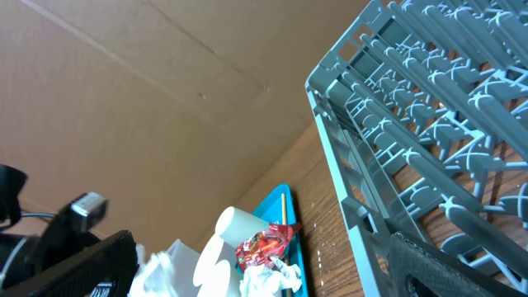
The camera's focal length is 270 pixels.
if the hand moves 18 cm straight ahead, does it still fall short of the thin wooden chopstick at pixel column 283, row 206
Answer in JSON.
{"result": true}
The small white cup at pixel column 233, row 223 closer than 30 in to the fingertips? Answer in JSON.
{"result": true}
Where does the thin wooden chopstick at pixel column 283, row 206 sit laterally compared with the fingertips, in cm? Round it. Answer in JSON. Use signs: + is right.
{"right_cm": 4}
